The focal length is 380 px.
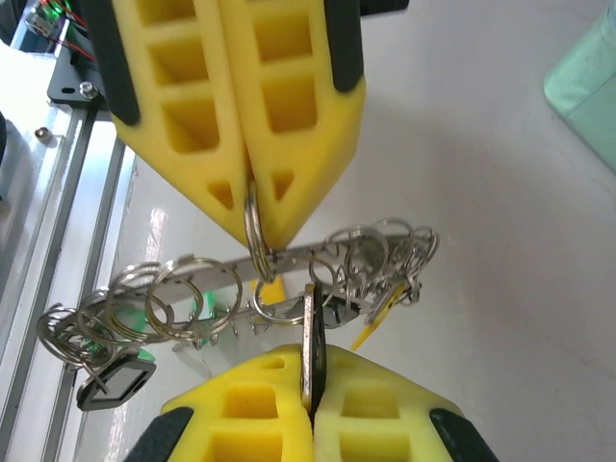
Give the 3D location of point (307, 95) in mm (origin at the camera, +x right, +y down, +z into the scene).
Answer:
(0, -27, 76)

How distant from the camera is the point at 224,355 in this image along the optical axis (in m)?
0.254

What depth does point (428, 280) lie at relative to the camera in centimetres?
28.7

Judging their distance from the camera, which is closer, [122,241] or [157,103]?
[157,103]

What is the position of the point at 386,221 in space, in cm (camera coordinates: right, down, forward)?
(6.3, -0.7, 29.5)

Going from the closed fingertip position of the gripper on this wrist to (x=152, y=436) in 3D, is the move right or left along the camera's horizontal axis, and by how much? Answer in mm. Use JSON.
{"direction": "left", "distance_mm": 24}

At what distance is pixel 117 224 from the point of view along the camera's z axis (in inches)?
11.09

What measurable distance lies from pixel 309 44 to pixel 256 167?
0.026 metres

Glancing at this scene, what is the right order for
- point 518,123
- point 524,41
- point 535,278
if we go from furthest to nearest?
point 524,41
point 518,123
point 535,278

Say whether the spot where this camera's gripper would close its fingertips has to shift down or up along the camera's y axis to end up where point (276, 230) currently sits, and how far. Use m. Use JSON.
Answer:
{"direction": "up", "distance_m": 0.034}

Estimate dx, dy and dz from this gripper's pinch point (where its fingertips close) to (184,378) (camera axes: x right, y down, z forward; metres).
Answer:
(-0.081, 0.063, 0.153)

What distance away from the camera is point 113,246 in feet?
0.904

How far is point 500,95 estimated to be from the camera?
360 millimetres

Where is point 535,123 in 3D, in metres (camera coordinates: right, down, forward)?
(0.215, -0.101, 0.351)

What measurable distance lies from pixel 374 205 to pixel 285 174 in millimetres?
236

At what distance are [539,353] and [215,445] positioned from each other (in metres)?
0.290

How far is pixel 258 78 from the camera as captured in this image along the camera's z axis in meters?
0.072

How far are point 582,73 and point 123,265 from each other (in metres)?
0.405

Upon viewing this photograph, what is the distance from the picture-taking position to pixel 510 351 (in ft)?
0.896

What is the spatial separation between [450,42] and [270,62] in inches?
14.66

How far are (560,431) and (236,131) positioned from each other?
1.003 ft

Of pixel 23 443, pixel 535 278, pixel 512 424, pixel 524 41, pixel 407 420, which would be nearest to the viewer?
pixel 407 420

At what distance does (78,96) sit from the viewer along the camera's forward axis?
12.16 inches

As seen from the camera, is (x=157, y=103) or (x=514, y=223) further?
(x=514, y=223)

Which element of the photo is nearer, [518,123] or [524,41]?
[518,123]

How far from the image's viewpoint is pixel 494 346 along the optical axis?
27.3 cm

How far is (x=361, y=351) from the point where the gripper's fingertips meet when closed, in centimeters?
18.1
